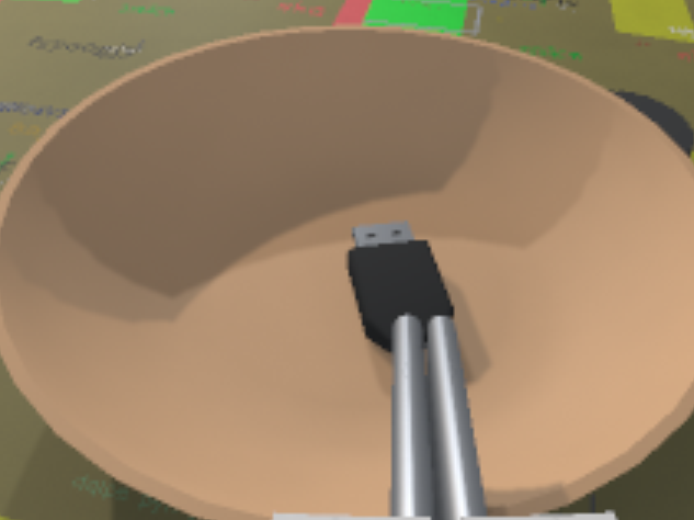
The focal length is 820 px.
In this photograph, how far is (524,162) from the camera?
21.8 cm

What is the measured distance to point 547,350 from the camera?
0.587 ft

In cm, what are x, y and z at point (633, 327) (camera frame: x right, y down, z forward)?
(6.2, 1.6, 17.0)

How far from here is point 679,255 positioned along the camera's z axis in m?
0.175

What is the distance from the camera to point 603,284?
18.6 centimetres

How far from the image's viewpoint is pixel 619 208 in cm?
19.6

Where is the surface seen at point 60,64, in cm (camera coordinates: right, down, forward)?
(-10.6, -6.9, 28.2)

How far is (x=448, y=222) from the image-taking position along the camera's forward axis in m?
0.213

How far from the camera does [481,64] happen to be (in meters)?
0.228

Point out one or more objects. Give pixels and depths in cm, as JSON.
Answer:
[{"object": "bowl", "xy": [248, 304], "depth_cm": 19.0}, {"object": "plug", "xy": [396, 281], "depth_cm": 18.6}]

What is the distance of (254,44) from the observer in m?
0.228
